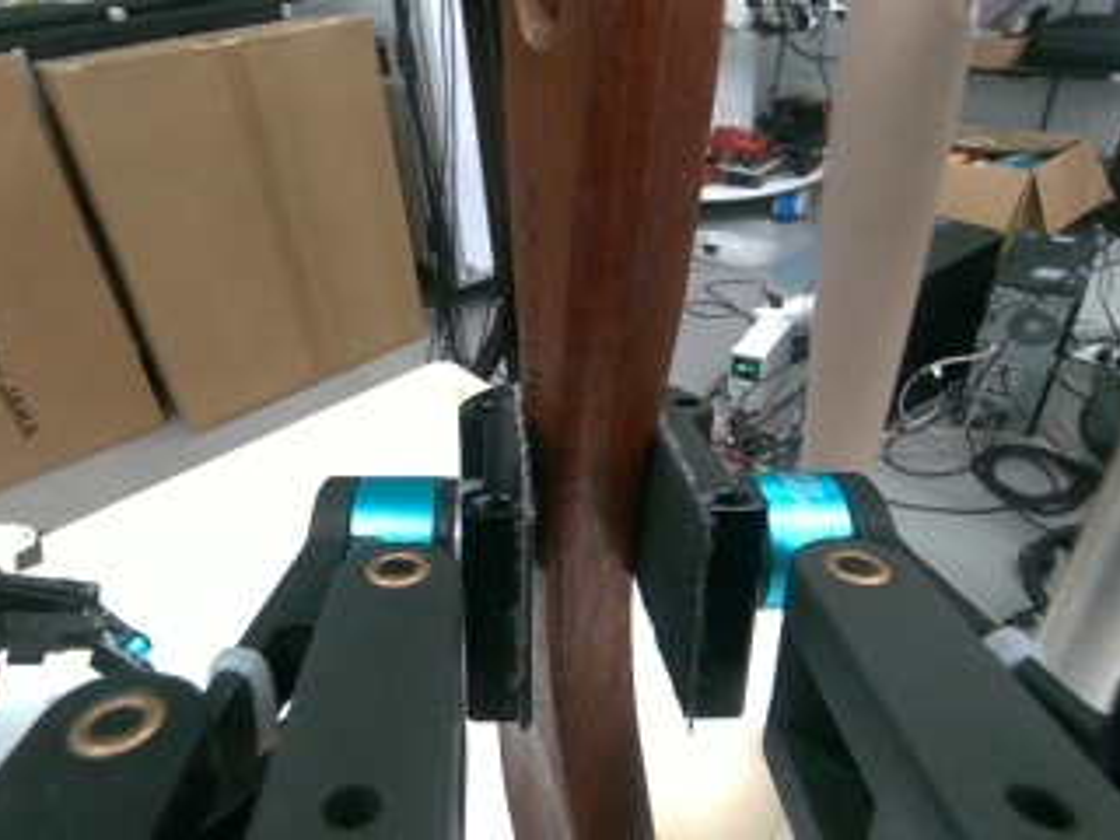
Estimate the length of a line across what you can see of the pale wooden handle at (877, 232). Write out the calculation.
Actual size ≈ 1.8 cm
Edges: (819, 222), (929, 241)
Apparent size = √((929 − 819)² + (241 − 222)²) = 112 px
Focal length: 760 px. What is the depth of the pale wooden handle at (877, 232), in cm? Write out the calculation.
Depth = focal length × actual size / apparent size = 760 × 1.8 / 112 = 12.2 cm
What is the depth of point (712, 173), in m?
2.82
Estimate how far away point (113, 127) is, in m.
1.63
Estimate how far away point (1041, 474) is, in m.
1.51
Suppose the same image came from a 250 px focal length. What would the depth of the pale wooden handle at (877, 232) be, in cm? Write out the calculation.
Depth = focal length × actual size / apparent size = 250 × 1.8 / 112 = 4.0 cm
